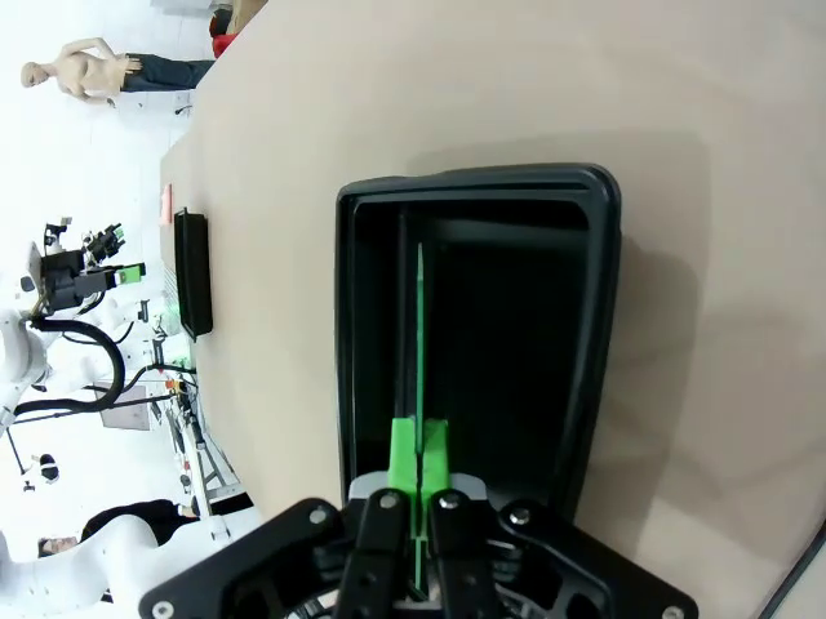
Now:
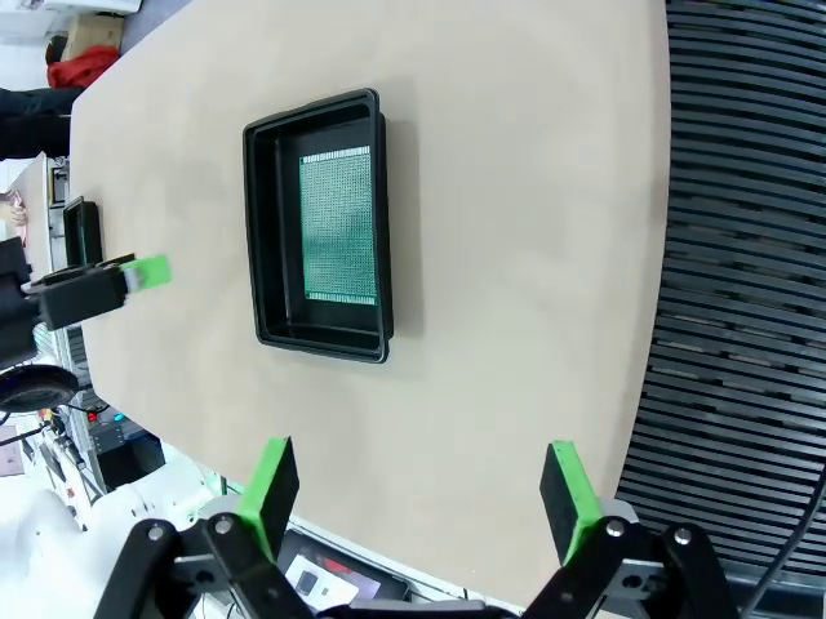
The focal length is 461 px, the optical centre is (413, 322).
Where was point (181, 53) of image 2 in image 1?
[286, 41]
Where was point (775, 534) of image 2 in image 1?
out of view
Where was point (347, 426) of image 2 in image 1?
out of view
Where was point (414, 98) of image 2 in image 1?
[699, 207]
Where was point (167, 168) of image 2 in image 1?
[266, 203]
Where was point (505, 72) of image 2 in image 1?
out of view
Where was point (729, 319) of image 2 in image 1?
out of view
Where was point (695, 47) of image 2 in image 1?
out of view
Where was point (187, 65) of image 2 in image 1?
[292, 59]
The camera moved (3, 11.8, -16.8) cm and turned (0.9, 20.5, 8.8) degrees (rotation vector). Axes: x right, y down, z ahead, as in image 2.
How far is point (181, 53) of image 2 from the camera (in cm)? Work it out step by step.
Match in image 1: (286, 41)
Lens distortion: too large to triangulate
Estimated depth ≈ 42.8 cm
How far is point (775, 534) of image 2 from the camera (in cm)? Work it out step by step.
Match in image 1: out of view, so can't triangulate
Estimated depth ≈ 19.6 cm
